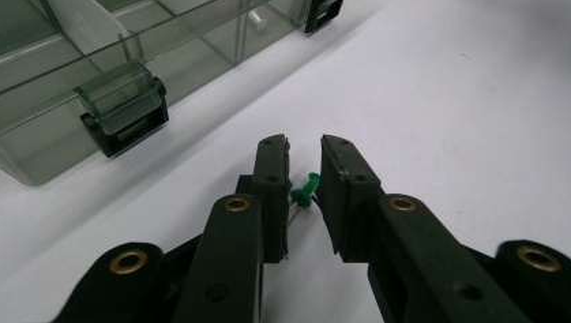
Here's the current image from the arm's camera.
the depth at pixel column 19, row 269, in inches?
around 3 inches
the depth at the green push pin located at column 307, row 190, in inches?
around 4 inches
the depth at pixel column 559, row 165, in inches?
around 6 inches
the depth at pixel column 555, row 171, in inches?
around 6 inches
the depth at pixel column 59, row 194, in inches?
around 4 inches
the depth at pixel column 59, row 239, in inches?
around 4 inches
